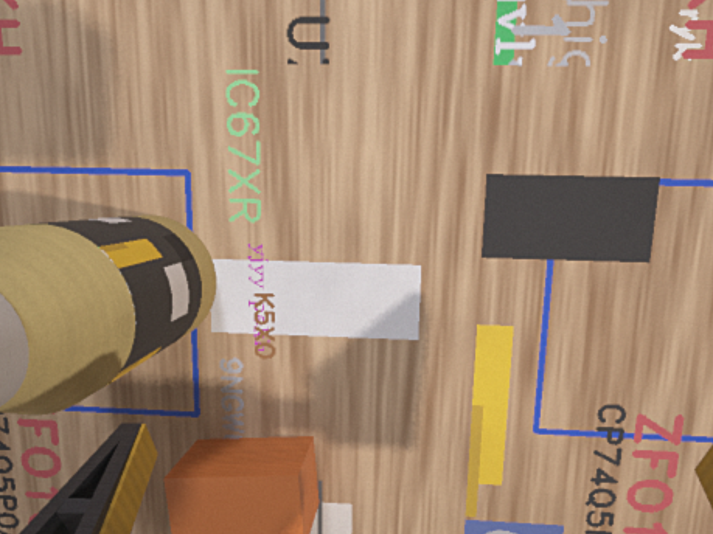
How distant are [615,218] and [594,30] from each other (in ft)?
0.195

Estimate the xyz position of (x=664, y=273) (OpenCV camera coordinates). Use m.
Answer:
(0.104, 0.003, 0.190)

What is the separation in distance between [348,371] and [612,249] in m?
0.100

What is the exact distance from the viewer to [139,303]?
5.74 inches

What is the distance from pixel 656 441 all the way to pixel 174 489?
0.168 metres

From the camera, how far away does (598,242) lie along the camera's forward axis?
0.627ft

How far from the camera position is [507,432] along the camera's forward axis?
7.96 inches

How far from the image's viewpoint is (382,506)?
0.689ft

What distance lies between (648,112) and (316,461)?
0.166m

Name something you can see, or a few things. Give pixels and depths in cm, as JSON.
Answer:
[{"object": "block", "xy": [244, 495], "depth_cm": 18.1}, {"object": "bottle", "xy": [31, 320], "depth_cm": 11.7}]

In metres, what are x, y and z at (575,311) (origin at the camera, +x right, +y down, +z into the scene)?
(0.076, 0.016, 0.195)

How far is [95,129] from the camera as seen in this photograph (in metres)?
0.202

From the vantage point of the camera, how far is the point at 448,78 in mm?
189

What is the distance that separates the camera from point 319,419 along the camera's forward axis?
0.208 meters

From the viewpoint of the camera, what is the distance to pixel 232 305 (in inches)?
8.09
